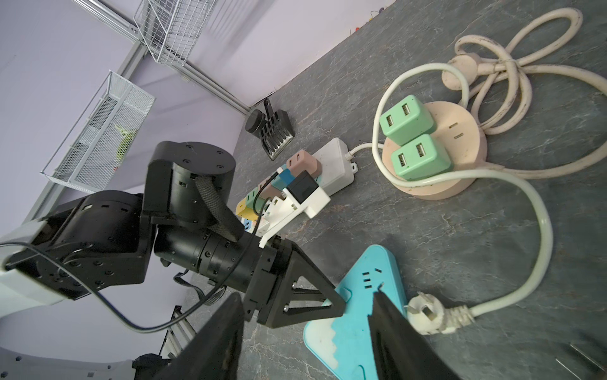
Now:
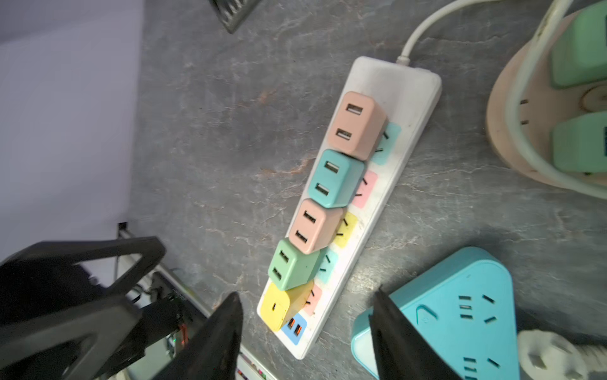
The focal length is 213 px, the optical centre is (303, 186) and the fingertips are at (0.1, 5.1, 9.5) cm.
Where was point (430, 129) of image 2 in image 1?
[369, 185]
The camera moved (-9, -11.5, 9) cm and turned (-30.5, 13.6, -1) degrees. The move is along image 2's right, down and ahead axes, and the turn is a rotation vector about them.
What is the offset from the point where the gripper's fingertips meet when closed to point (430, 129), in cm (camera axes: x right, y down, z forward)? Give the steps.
Match in image 1: (369, 185)
Lens distortion: small
With the camera's turn undone = (369, 185) rotated by (30.5, -13.6, 1) degrees = (322, 63)
Disparity in x = 322 - 430 = -108 px
Pixels from centre = 322 - 303 = 19 px
Depth = (focal length · move right - pixels from centre · move ahead) / disparity = (213 · (-9) - 19 · 9) / (-108) = (-1917 - 171) / (-108) = -2088 / (-108) = 19.3 cm
Right of the camera ≈ 11.4 cm
Down from the camera ≈ -4.7 cm
From the fingertips = (right, down, depth) - fingertips = (11.4, -4.7, 19.3) - (0.1, 5.1, 9.5) = (11.3, -9.8, 9.8) cm
Between the fingers? no
